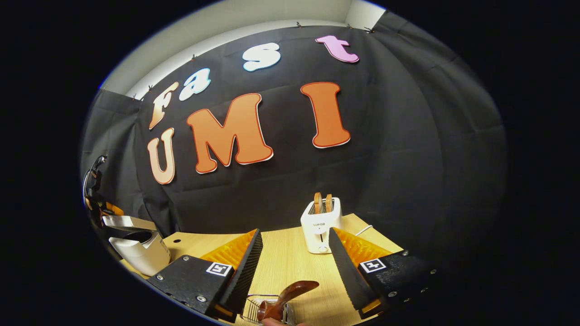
distance from the toaster at x=321, y=224 to point x=261, y=214 (cm) ... 32.8
the toaster at x=321, y=224 range from camera (cm) ... 37.2
point x=261, y=214 depth value (cm) ... 61.1
depth reading for point x=190, y=87 (cm) ... 53.3
point x=255, y=170 ↔ point x=329, y=254 distance (cm) ... 44.5
point x=185, y=179 camera depth (cm) ... 57.2
camera-nearest of point x=329, y=254 and point x=278, y=146 ... point x=329, y=254
